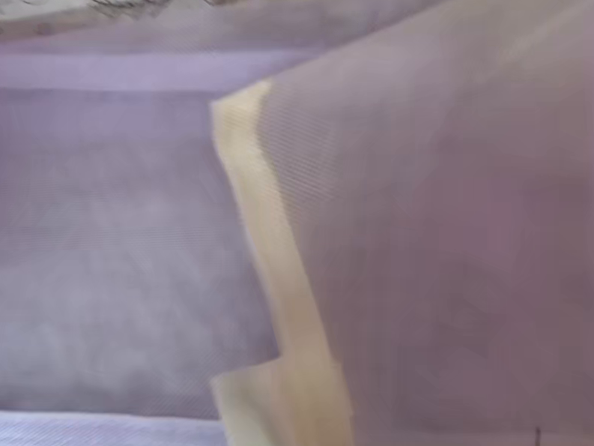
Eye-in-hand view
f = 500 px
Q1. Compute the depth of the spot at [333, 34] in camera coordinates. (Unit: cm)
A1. 15 centimetres

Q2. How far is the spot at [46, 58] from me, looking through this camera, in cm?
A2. 18 centimetres

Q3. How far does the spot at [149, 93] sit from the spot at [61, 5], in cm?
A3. 5 centimetres

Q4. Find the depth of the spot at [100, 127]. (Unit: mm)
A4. 178 millimetres

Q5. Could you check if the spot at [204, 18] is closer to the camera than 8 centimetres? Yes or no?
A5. no

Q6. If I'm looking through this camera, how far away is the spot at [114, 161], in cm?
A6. 18 centimetres

